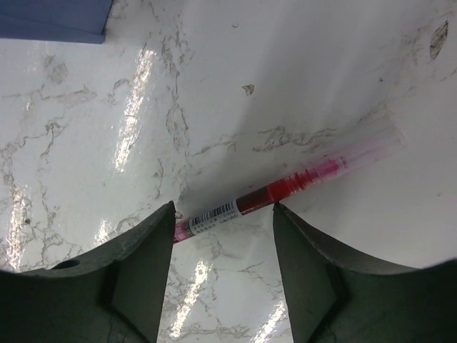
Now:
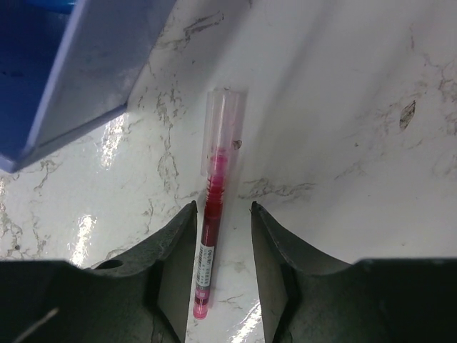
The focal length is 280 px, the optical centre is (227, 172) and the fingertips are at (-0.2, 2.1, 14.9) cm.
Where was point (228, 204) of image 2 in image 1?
[242, 159]
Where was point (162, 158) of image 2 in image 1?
[170, 112]
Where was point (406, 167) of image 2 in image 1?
[439, 102]
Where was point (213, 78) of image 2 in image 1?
[215, 16]
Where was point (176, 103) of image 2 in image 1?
[181, 47]
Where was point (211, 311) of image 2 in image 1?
[229, 282]
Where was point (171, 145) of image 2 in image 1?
[179, 96]
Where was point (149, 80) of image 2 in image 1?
[152, 23]
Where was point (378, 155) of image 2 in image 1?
[406, 90]
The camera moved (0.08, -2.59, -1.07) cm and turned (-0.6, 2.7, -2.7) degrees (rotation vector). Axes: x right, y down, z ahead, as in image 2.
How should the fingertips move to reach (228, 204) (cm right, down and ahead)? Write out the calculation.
Match in image 1: (242, 159)
Lens distortion: small
With the camera's turn undone = (242, 159) rotated by (0.6, -2.7, 2.7) degrees = (229, 156)
Shift in y = 156 − 204 = -48 px
Pixels from centre = 156 − 172 = -16 px
Depth = (focal length × move down − pixels from centre × move ahead) / shift = (280 × (-2.59) − (-16) × (-1.07)) / (-48) = (-725.2 − 17.12) / (-48) = -742.32 / (-48) = 15.5 cm
Right of the camera = (x − centre x) × depth / focal length = (228 − 227) × 15.5 / 280 = 0.1 cm
Down from the camera = (y − centre y) × depth / focal length = (204 − 172) × 15.5 / 280 = 1.8 cm
From the fingertips = (right, down, depth) − fingertips = (0.1, 1.8, 15.5) − (-0.2, 2.1, 14.9) = (0.3, -0.3, 0.6) cm
If I closed now, would that point be between the fingertips? maybe
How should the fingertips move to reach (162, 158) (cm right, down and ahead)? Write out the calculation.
Match in image 1: (170, 112)
Lens distortion: small
With the camera's turn undone = (170, 112) rotated by (0.6, -2.7, 2.7) degrees = (159, 105)
Shift in y = 105 − 158 = -53 px
Pixels from centre = 105 − 172 = -67 px
Depth = (focal length × move down − pixels from centre × move ahead) / shift = (280 × (-2.59) − (-67) × (-1.07)) / (-53) = (-725.2 − 71.69) / (-53) = -796.89 / (-53) = 15.0 cm
Right of the camera = (x − centre x) × depth / focal length = (162 − 227) × 15.0 / 280 = -3.5 cm
Down from the camera = (y − centre y) × depth / focal length = (158 − 172) × 15.0 / 280 = -0.8 cm
From the fingertips = (right, down, depth) − fingertips = (-3.5, -0.8, 15.0) − (-0.2, 2.1, 14.9) = (-3.3, -2.9, 0.1) cm
If I closed now, would that point be between the fingertips? no
